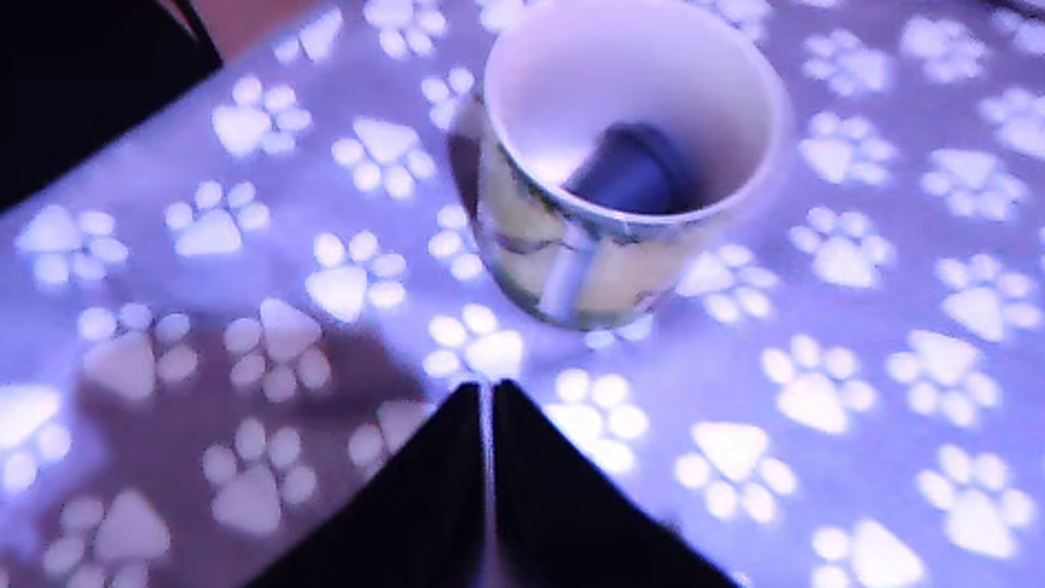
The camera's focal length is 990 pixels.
Operator: What's the range from the camera to the cup near column 606, row 78?
A. 0.190 m B. 0.320 m C. 0.113 m D. 0.539 m
Robot: B.
Operator: I'm wondering whether the cup near column 606, row 78 is less wide than 0.2 m.
A. Yes B. No
Robot: A.
